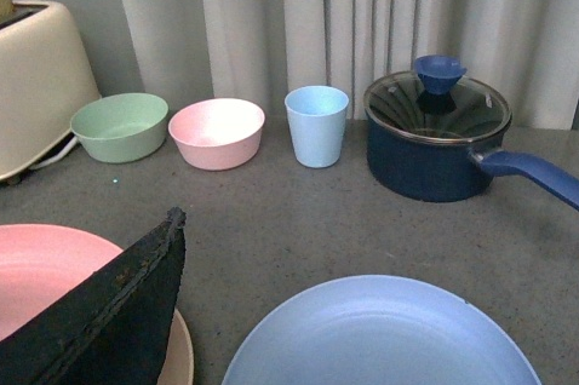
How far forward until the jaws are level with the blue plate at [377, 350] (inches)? 6.3
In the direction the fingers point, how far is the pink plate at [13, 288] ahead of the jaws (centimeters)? 20.3
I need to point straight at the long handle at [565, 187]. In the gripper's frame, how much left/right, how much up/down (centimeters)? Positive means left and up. [-18.4, -18.4]
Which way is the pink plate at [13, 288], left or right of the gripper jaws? left
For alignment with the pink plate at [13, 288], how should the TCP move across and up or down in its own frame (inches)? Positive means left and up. [11.2, -10.0]
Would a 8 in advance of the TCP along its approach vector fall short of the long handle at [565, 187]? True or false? True
